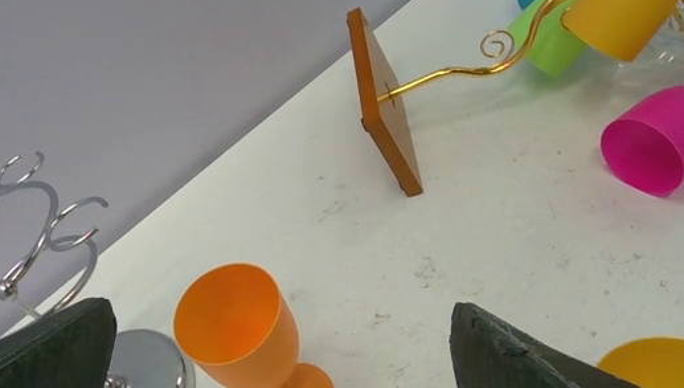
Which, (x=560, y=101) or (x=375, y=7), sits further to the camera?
(x=375, y=7)

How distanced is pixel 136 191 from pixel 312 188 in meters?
0.23

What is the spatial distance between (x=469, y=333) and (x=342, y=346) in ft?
1.41

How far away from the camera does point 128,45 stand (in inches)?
25.16

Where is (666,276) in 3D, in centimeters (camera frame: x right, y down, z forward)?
(28.4, 7.3, 51.7)

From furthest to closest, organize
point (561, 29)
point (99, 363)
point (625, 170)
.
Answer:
1. point (561, 29)
2. point (625, 170)
3. point (99, 363)

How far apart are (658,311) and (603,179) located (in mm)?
157

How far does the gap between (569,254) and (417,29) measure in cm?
44.1

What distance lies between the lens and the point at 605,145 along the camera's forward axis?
0.59 m

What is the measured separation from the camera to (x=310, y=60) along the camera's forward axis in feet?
2.77

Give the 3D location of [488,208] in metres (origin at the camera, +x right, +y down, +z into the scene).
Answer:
(0.153, 0.017, 0.614)

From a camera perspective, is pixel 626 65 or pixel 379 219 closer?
pixel 379 219

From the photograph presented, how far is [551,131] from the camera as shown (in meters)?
0.67

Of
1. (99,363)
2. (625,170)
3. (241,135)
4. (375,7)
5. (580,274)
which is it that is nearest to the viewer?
(99,363)

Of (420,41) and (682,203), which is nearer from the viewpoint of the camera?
(682,203)

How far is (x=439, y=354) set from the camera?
516 mm

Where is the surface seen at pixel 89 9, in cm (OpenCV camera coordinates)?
(-26.3, -19.0, 59.2)

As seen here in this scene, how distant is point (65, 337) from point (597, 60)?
2.417 ft

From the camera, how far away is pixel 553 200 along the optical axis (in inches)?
23.64

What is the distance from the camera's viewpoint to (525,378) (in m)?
0.10

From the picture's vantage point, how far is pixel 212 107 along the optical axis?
755 mm

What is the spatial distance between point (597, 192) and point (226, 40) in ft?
1.52

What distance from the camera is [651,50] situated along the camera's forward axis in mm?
638
